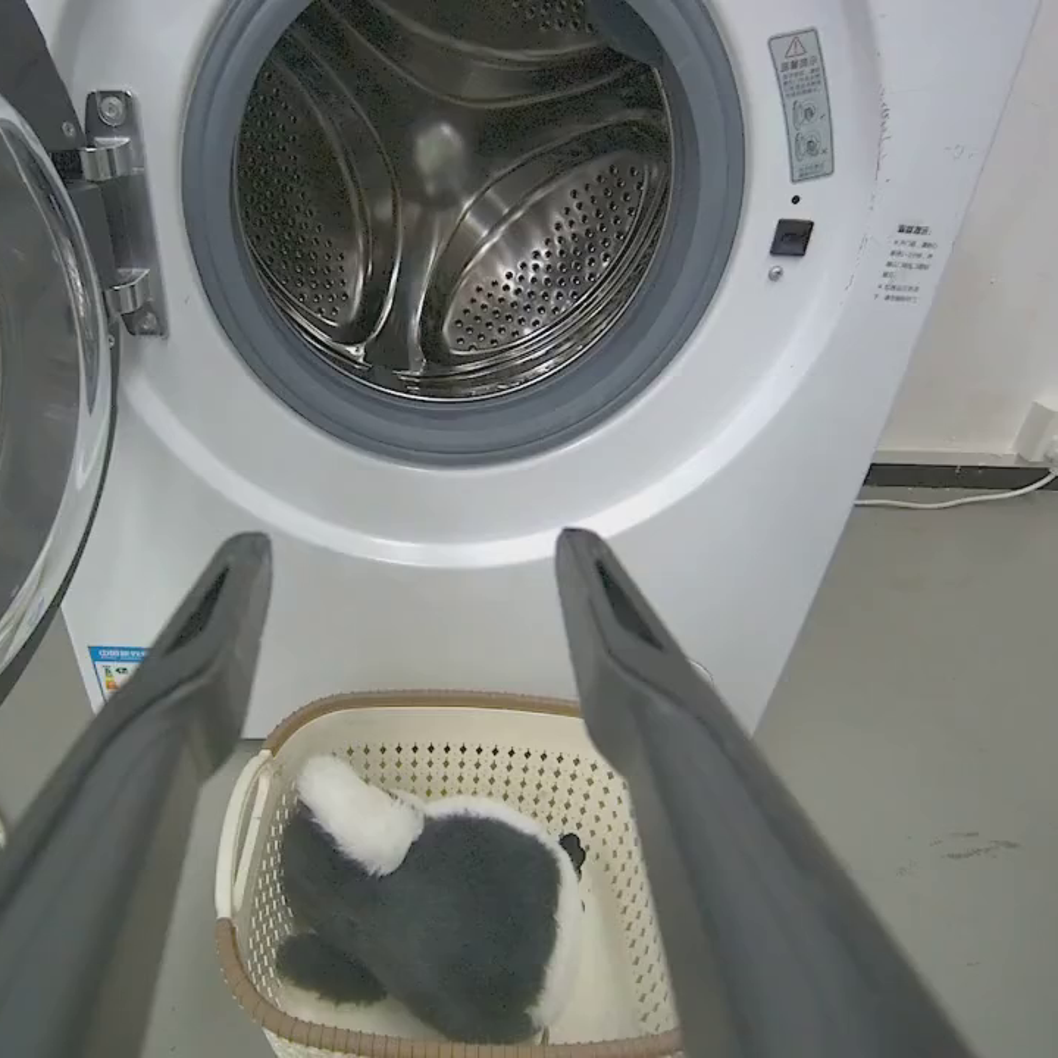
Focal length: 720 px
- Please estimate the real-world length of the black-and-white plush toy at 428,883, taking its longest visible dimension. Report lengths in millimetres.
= 207
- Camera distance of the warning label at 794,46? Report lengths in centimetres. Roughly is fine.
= 39
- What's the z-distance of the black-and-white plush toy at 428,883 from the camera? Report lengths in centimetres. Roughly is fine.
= 46
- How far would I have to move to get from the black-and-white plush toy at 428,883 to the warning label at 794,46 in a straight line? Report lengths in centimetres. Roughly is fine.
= 54
